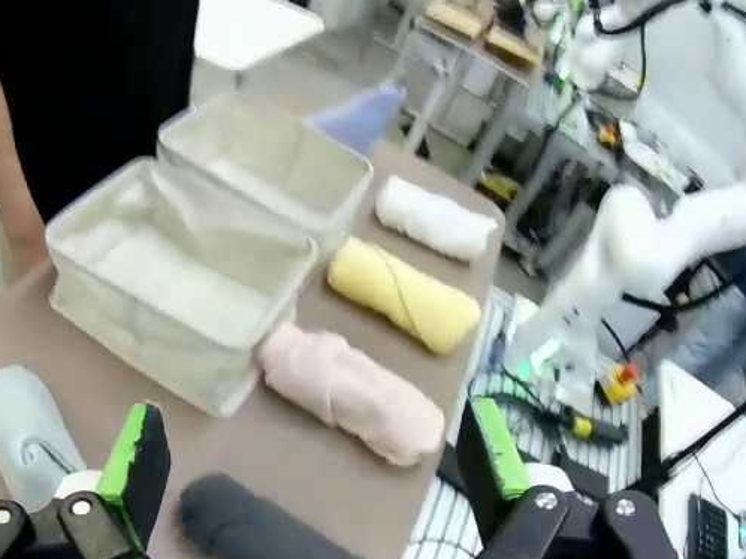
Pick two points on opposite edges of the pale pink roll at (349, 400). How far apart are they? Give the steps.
True size ≈ 9.2 cm
Opposite edges: (333, 425), (374, 362)
Size in pixels = √((374 − 333)² + (425 − 362)²) = 75 px
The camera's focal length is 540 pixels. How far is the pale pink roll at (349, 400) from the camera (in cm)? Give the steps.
Distance from the camera = focal length × true size ÷ size in pixels = 540 × 9.2 ÷ 75 = 66.2 cm
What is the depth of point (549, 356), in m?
1.008
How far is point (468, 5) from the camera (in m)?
2.231
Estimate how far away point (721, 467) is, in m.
0.916
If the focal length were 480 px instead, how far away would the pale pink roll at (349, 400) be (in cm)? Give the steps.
Distance from the camera = focal length × true size ÷ size in pixels = 480 × 9.2 ÷ 75 = 58.9 cm
